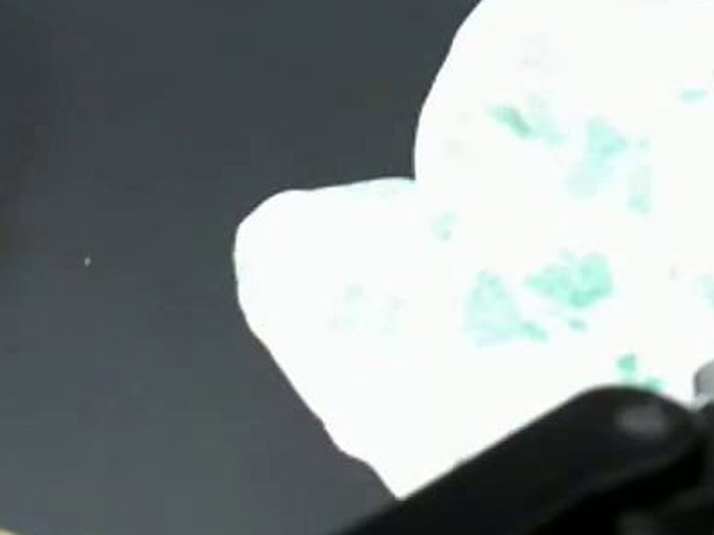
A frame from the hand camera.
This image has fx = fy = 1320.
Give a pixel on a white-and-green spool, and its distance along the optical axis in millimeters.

This photo doesn't show any white-and-green spool.

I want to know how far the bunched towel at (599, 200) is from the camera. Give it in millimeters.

184 mm from the camera.

